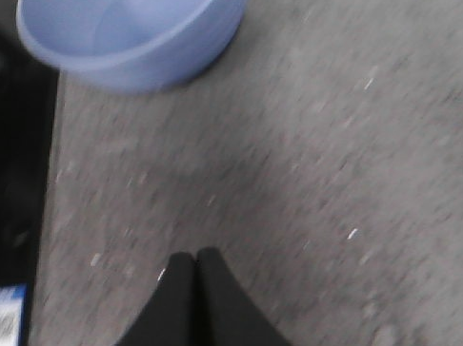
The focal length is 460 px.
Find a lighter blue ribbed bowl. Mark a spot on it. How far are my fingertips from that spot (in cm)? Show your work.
Where the fingertips would meet: at (200, 285), depth ≈ 11.7 cm
Lighter blue ribbed bowl: at (131, 16), depth ≈ 34.7 cm
Ahead = object depth - fingertip depth = 34.7 - 11.7 = 23.0 cm
Right of the fingertips ≈ -5.0 cm
Down from the fingertips ≈ -13.8 cm
Straight-line distance = √(ahead² + right² + down²) = √(23.0² + (-5.0)² + (-13.8)²) = 27.3 cm
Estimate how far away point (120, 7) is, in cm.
35.4
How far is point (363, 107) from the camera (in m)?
0.260
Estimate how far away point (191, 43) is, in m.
0.248
